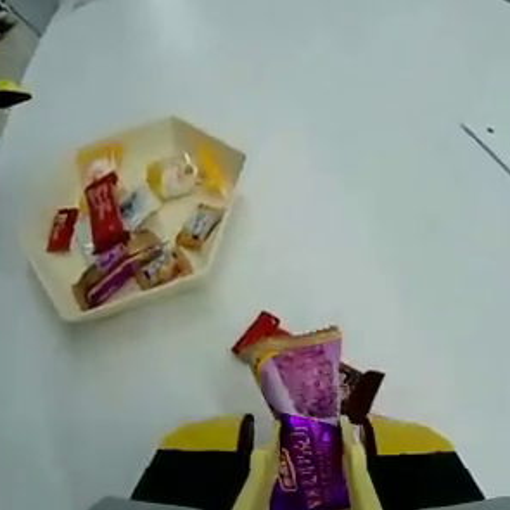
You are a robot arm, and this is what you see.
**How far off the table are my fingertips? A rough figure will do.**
roughly 10cm

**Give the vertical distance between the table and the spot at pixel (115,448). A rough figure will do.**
roughly 0cm

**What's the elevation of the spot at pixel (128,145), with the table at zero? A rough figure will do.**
roughly 2cm

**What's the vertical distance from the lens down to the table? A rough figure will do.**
roughly 24cm

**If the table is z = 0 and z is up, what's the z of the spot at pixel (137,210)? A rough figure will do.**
roughly 2cm

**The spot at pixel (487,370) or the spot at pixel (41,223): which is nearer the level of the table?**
the spot at pixel (487,370)

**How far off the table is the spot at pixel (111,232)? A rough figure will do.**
roughly 3cm

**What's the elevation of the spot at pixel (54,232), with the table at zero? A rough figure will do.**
roughly 2cm

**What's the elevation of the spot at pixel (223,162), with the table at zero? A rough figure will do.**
roughly 2cm

